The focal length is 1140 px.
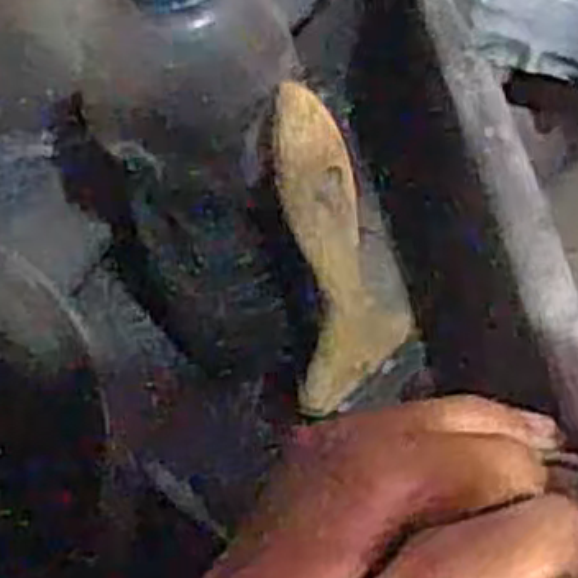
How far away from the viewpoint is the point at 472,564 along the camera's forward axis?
0.187 meters

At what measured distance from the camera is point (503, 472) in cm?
21.2

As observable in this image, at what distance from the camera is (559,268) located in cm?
34.8

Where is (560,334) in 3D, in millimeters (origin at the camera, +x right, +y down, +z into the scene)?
(82, 14, 341)

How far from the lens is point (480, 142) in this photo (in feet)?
1.222

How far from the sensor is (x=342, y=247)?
336mm

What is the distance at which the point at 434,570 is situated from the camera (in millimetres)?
187

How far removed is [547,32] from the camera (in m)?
0.571

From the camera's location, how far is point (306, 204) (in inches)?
12.16

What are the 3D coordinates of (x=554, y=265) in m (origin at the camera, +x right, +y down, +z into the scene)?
(0.082, -0.007, 0.348)

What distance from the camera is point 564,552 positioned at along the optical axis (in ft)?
0.630
